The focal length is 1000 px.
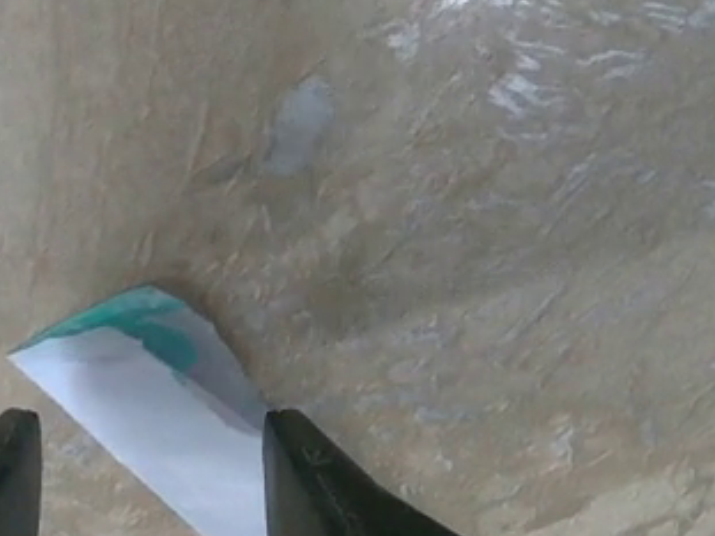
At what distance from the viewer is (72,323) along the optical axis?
0.152 meters

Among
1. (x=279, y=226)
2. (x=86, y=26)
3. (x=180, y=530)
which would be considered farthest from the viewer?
(x=180, y=530)

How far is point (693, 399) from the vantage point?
18.0 cm

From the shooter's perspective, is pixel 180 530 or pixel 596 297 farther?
pixel 180 530

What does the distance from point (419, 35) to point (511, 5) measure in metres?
0.012

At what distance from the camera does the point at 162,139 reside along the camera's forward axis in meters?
0.137

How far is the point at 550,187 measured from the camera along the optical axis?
0.496ft

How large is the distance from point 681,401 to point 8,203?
116mm

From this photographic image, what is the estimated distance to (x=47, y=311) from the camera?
0.496ft

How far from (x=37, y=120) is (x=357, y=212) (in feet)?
0.156

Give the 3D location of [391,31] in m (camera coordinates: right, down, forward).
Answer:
(0.004, -0.030, 0.133)

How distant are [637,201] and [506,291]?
0.023 meters

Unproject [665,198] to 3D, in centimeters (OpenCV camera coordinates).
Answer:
(4.3, -1.0, 15.5)

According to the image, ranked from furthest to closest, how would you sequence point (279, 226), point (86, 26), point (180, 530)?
point (180, 530) > point (279, 226) > point (86, 26)

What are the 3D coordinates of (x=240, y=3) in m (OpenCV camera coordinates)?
(-0.015, -0.033, 0.128)

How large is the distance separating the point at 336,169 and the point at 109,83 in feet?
0.112

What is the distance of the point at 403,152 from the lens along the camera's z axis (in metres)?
0.144

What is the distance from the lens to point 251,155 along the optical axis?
5.53 inches

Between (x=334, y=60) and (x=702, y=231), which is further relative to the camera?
(x=702, y=231)

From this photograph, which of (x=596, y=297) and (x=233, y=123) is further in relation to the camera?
(x=596, y=297)

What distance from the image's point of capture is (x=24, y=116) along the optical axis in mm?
132

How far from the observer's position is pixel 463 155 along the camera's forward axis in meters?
0.146

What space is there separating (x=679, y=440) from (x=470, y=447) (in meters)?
0.036
